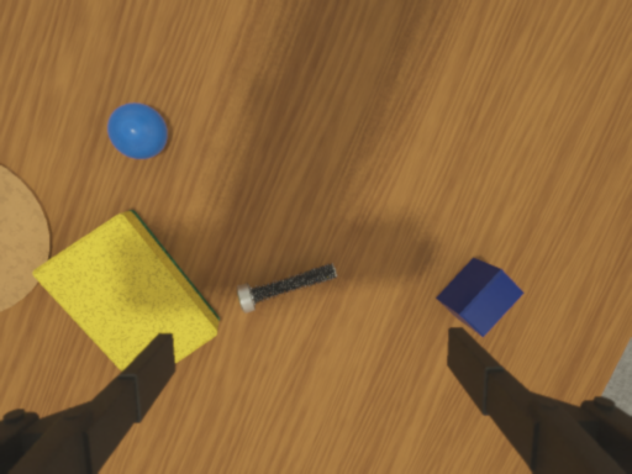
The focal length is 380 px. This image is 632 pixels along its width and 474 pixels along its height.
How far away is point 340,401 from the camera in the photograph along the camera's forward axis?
29.0cm

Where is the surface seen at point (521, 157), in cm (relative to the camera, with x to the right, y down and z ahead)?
(15.0, -5.8, 27.9)

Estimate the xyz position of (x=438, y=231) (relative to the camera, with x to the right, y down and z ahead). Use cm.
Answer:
(9.0, -0.4, 27.9)

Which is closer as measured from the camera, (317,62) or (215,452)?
(317,62)

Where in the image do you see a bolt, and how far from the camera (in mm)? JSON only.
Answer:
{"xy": [283, 285], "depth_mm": 252}

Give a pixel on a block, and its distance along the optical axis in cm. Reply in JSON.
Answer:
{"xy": [480, 295], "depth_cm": 25.3}

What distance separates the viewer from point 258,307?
0.870ft

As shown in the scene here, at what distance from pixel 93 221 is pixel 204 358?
11.5cm

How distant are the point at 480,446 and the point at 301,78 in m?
0.323

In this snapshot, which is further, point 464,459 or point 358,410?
point 464,459

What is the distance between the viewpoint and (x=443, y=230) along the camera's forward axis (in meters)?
0.279

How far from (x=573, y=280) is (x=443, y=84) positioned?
0.623ft

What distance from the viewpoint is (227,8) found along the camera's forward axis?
0.228m

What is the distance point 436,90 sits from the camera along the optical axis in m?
0.259

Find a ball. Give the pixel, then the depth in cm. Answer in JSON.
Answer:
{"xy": [137, 131], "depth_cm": 20.4}

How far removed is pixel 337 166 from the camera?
0.257 metres

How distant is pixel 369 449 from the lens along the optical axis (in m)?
0.302

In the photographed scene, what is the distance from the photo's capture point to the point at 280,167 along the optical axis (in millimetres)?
250

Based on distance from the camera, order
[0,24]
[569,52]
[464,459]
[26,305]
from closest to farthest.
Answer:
1. [0,24]
2. [26,305]
3. [569,52]
4. [464,459]

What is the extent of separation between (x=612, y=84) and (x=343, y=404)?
311 mm

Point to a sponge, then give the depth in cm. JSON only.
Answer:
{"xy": [127, 291], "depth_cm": 22.2}
